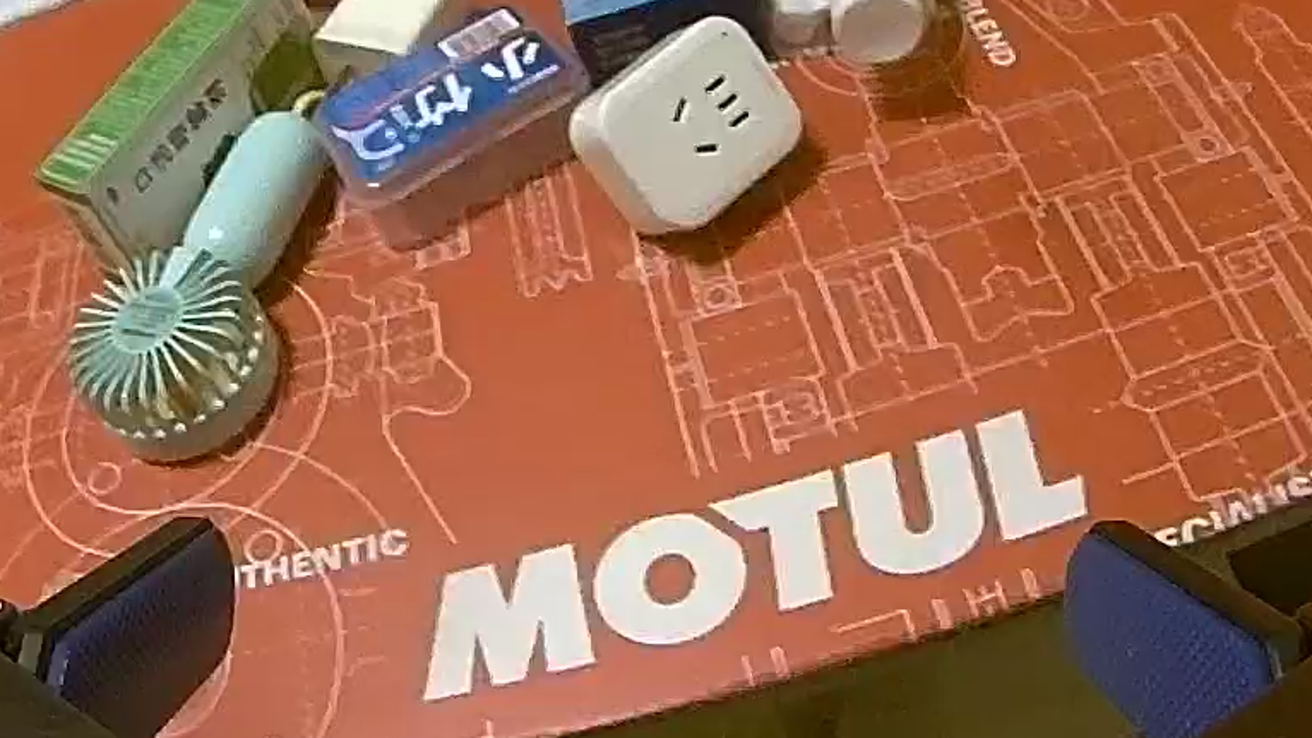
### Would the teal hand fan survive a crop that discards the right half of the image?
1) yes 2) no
1) yes

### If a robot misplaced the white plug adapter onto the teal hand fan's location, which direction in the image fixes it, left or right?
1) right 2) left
1) right

